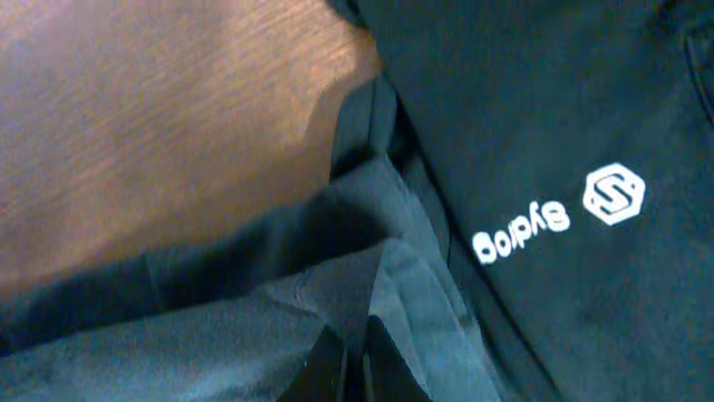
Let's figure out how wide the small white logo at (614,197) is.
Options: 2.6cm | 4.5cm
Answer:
2.6cm
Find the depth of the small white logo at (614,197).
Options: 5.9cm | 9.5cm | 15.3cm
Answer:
15.3cm
